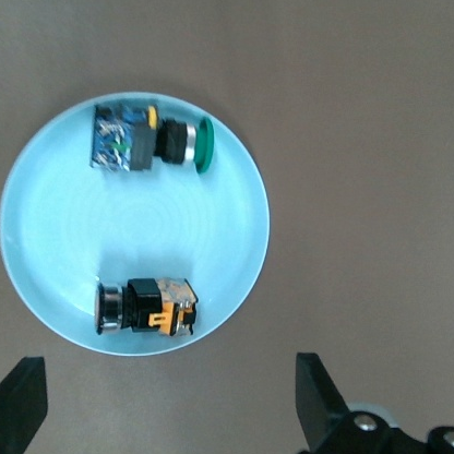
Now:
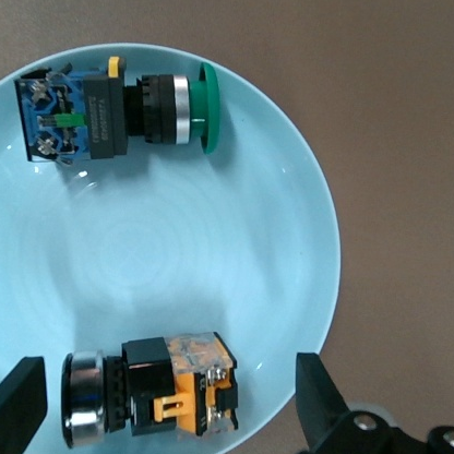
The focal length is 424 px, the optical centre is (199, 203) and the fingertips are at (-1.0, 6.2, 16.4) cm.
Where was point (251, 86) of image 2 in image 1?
[233, 135]
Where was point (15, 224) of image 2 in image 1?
[70, 199]
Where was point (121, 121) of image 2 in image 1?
[151, 151]
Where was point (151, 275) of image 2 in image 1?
[150, 239]
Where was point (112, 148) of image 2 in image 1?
[142, 165]
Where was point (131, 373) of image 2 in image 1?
[138, 299]
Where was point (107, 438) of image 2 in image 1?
[120, 331]
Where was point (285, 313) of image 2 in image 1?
[229, 272]
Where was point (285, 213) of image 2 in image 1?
[239, 213]
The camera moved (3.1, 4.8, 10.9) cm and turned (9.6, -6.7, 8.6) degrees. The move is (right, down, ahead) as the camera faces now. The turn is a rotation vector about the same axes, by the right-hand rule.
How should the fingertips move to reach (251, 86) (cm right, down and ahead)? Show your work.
Match in image 1: (233, 135)
Lens distortion: small
Without the rotation = (233, 135) rotated by (-9.6, 6.7, -8.6) degrees = (277, 198)
Disparity in y = 198 − 86 = 112 px
Pixels from centre = 198 − 203 = -5 px
Depth = (focal length × move down − pixels from centre × move ahead) ÷ disparity = (424 × 4.8 − (-5) × 10.9) ÷ 112 = (2035.2 − (-54.5)) ÷ 112 = 2089.7 ÷ 112 = 18.7 cm
Right of the camera = (x − centre x) × depth ÷ focal length = (251 − 199) × 18.7 ÷ 424 = 2.3 cm
Down from the camera = (y − centre y) × depth ÷ focal length = (86 − 203) × 18.7 ÷ 424 = -5.2 cm
Offset = (right, down, depth) − fingertips = (2.3, -5.2, 18.7) − (-1.0, 6.2, 16.4) = (3.3, -11.4, 2.3) cm
Would closing now pinch that exact spot? no
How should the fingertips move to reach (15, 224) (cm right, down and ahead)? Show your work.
Match in image 1: (70, 199)
Lens distortion: small
Without the rotation = (70, 199) rotated by (-9.6, 6.7, -8.6) degrees = (127, 285)
Disparity in x = 127 − 15 = 112 px
Pixels from centre = 127 − 199 = -72 px
Depth = (focal length × move right − pixels from centre × move ahead) ÷ disparity = (424 × 3.1 − (-72) × 10.9) ÷ 112 = (1314.4 − (-784.8)) ÷ 112 = 2099.2 ÷ 112 = 18.7 cm
Right of the camera = (x − centre x) × depth ÷ focal length = (15 − 199) × 18.7 ÷ 424 = -8.1 cm
Down from the camera = (y − centre y) × depth ÷ focal length = (224 − 203) × 18.7 ÷ 424 = 0.9 cm
Offset = (right, down, depth) − fingertips = (-8.1, 0.9, 18.7) − (-1.0, 6.2, 16.4) = (-7.1, -5.3, 2.3) cm
Would closing now pinch that exact spot? no
